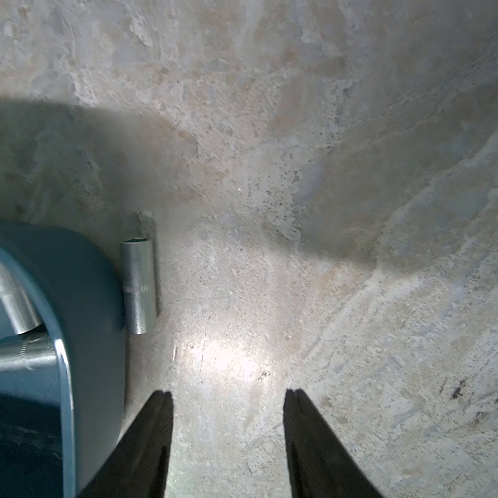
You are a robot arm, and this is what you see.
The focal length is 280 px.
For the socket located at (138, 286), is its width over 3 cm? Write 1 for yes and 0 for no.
0
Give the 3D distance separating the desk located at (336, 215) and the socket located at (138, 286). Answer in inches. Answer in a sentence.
The actual distance between the desk located at (336, 215) and the socket located at (138, 286) is close to 4.1 in.
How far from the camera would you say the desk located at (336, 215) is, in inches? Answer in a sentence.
The desk located at (336, 215) sits 5.4 in from the camera.
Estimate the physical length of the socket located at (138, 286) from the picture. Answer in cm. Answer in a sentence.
The estimated length of the socket located at (138, 286) is 4.7 cm.
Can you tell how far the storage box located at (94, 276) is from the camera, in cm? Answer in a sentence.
Seen from the camera, the storage box located at (94, 276) lies at a depth of 13.1 cm.
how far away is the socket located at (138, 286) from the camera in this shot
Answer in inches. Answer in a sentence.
In camera coordinates, the socket located at (138, 286) has a depth of 5.7 in.
